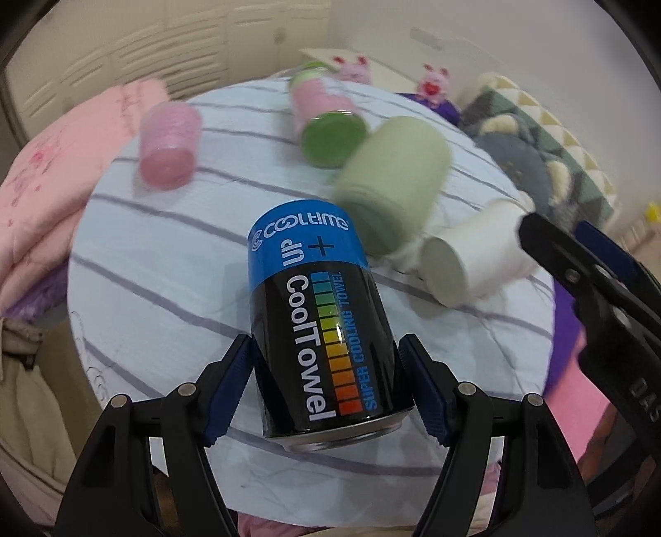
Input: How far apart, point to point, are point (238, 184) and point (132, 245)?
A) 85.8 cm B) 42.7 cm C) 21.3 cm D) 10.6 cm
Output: D)
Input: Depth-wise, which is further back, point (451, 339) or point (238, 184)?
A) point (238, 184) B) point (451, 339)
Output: A)
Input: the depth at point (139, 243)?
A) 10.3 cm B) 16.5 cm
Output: B)
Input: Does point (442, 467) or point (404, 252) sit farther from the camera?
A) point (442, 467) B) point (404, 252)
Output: B)
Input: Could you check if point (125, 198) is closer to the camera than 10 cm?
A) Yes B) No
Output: B)
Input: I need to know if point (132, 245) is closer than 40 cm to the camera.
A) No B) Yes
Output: B)
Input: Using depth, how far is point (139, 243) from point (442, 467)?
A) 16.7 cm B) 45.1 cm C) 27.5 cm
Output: C)
